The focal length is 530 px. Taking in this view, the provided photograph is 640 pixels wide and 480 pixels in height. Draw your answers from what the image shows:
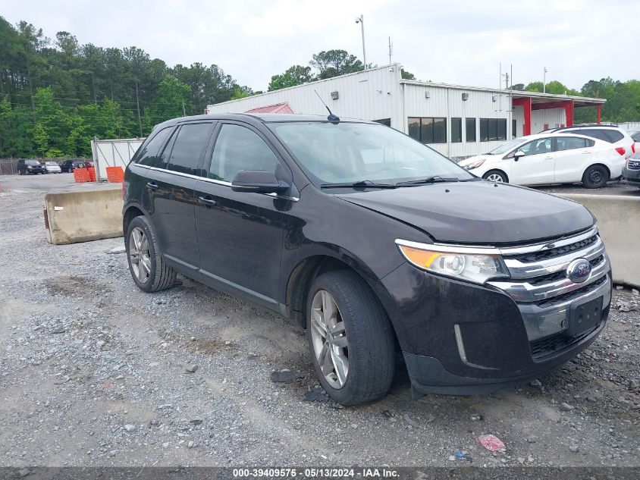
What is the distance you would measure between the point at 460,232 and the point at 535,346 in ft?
2.38

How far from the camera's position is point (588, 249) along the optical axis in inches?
122

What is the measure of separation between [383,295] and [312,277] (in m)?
0.79

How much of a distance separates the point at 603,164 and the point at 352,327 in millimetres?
12801

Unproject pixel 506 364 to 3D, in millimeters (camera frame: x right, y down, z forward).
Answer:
(960, 639, 2714)

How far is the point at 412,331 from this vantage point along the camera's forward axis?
2776mm

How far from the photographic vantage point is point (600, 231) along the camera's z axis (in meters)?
5.43

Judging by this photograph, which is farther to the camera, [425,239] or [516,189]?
[516,189]

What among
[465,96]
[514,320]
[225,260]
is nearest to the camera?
[514,320]

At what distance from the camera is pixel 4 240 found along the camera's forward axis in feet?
32.7

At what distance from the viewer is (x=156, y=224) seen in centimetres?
528

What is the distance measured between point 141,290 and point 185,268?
133 centimetres

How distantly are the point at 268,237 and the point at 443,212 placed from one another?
1.30 meters

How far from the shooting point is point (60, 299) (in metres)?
5.78

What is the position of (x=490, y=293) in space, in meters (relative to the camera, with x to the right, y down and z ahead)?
(0.85, 0.26, 2.63)

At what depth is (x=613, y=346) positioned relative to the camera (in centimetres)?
406

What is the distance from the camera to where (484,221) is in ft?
9.15

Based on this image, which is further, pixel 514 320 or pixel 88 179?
pixel 88 179

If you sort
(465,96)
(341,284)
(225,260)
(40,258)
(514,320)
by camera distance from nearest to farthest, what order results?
(514,320), (341,284), (225,260), (40,258), (465,96)

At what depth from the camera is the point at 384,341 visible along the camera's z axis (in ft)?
9.78

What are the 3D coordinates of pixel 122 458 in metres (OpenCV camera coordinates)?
(-1.07, 1.19, 2.87)

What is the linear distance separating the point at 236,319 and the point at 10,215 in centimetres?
1233
